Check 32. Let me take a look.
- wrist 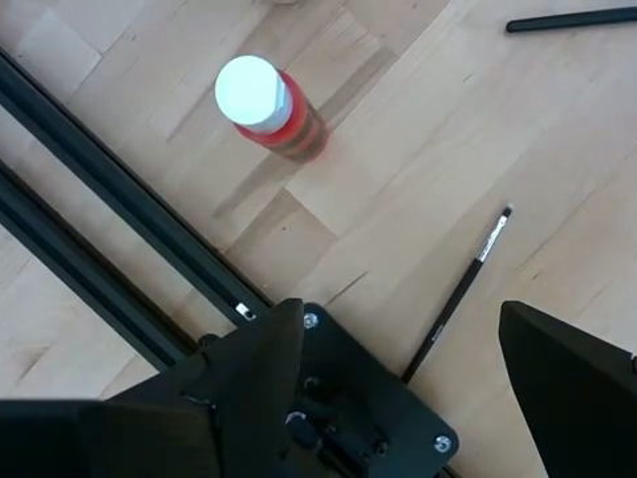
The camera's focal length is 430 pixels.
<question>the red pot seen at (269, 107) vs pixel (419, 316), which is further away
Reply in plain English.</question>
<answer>When the red pot seen at (269, 107) and pixel (419, 316) are compared by camera distance, the farther is pixel (419, 316).</answer>
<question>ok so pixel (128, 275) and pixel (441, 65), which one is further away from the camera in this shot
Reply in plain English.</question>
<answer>Of pixel (128, 275) and pixel (441, 65), the camera is farther from pixel (128, 275).</answer>
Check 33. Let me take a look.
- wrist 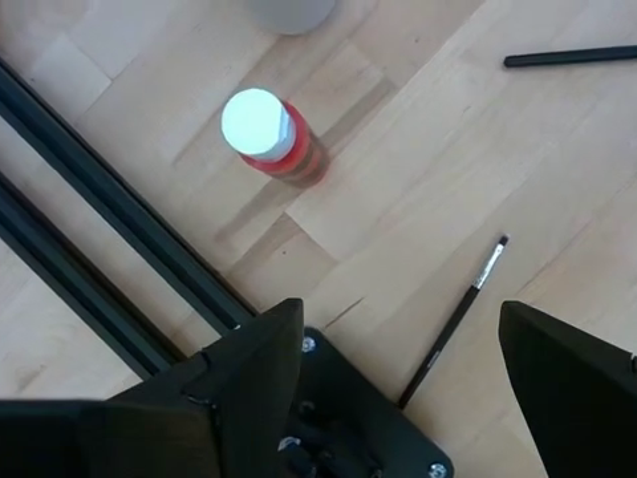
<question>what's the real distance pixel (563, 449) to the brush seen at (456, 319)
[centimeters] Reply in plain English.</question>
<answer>The estimated distance from the brush seen at (456, 319) to pixel (563, 449) is 19.1 centimetres.</answer>
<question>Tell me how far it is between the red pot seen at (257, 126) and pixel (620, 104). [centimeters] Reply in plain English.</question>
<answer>From the red pot seen at (257, 126) to pixel (620, 104) it is 22.2 centimetres.</answer>
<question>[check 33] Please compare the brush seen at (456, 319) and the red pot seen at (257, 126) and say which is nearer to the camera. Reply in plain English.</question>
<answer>Measured from the camera, the closer of the brush seen at (456, 319) and the red pot seen at (257, 126) is the red pot.</answer>
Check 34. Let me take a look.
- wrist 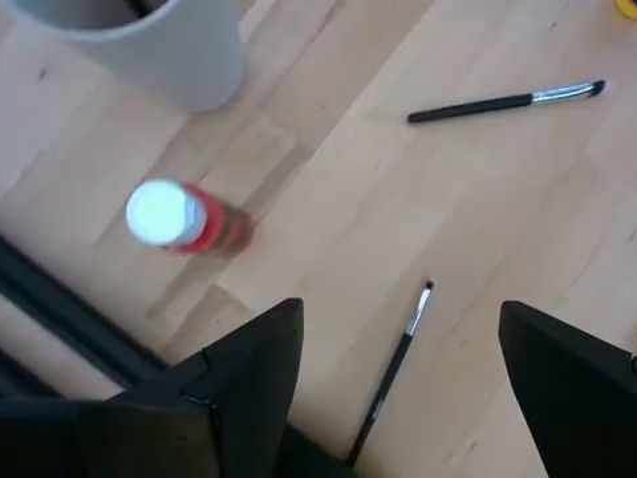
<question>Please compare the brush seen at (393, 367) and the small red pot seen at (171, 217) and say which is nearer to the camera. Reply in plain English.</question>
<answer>Comparing the brush seen at (393, 367) and the small red pot seen at (171, 217), the smaller distance from the camera belongs to the small red pot.</answer>
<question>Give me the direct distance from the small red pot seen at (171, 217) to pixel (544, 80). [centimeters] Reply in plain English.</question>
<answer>The small red pot seen at (171, 217) and pixel (544, 80) sit about 25.2 centimetres from each other.</answer>
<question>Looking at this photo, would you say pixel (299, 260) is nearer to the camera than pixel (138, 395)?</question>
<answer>No.</answer>
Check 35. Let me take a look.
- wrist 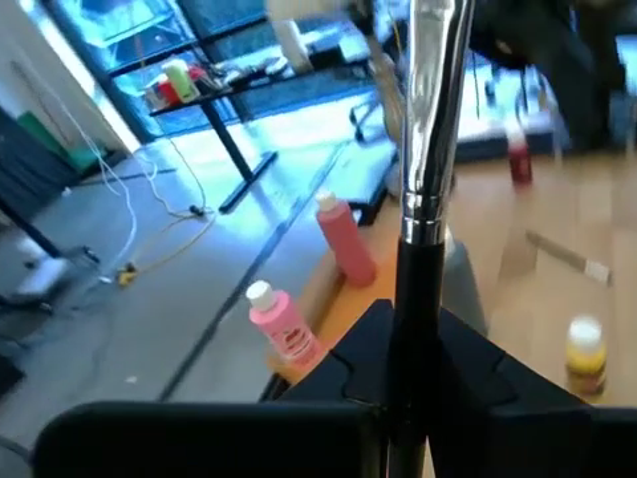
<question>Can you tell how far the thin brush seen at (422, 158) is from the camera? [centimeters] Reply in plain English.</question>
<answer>The thin brush seen at (422, 158) lies at roughly 6.5 centimetres from the camera.</answer>
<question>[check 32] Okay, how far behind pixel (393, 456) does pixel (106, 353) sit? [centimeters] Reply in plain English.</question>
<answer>The distance from the camera to pixel (106, 353) exceeds that to pixel (393, 456) by 5.0 centimetres.</answer>
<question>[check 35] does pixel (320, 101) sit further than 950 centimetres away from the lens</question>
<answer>No.</answer>
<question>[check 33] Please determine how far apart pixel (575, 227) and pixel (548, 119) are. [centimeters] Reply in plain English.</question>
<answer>The distance of pixel (575, 227) from pixel (548, 119) is about 6.9 centimetres.</answer>
